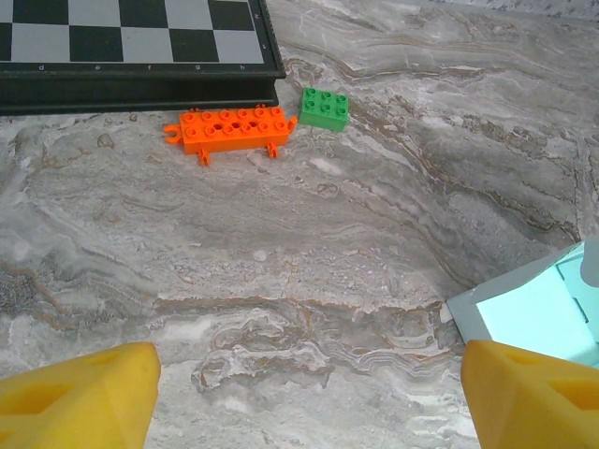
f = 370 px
What lateral direction should the gripper take to retreat from the green brick at pixel (325, 109)?
[a] left [b] right
-> a
Work out the camera-relative left/right, up/down and forward/back move that takes the checkered board at pixel (109, 36) to the spot where the green brick at pixel (325, 109) is.
[a] left 0.189 m; down 0.047 m; forward 0.053 m [b] right 0.189 m; up 0.047 m; forward 0.053 m [c] right 0.189 m; down 0.047 m; forward 0.053 m [d] left 0.189 m; up 0.047 m; forward 0.053 m
-> c
